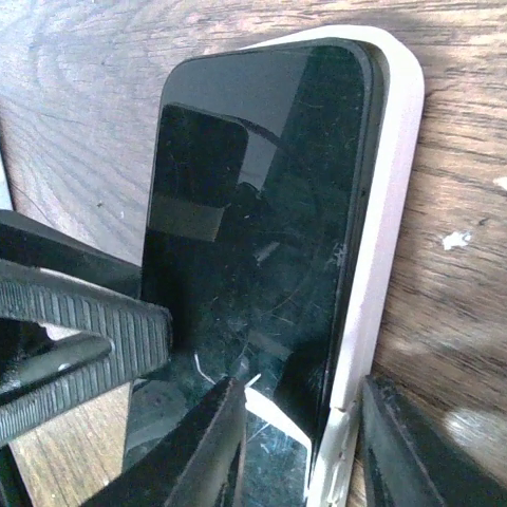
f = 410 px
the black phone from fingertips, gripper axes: left: 1.0 cm, up: 5.0 cm, forward: 3.0 cm
